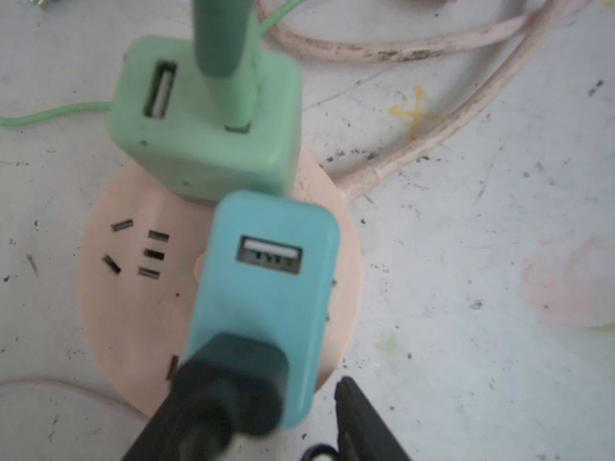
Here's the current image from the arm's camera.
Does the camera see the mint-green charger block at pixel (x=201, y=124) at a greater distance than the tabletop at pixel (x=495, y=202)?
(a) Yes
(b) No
b
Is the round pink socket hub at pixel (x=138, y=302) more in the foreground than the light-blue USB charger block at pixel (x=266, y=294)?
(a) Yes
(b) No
b
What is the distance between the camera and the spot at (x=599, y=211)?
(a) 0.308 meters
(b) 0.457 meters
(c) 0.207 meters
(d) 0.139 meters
d
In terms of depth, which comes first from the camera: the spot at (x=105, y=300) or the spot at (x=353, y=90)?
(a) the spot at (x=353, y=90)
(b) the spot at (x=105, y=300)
b
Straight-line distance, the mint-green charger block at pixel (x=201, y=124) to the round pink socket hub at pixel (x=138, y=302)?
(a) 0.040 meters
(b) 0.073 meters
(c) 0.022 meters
b
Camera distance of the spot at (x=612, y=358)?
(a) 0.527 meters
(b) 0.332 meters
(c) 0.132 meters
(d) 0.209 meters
c
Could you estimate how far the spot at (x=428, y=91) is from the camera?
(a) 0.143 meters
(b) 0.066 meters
a
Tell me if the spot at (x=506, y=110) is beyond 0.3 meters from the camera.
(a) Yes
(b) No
b
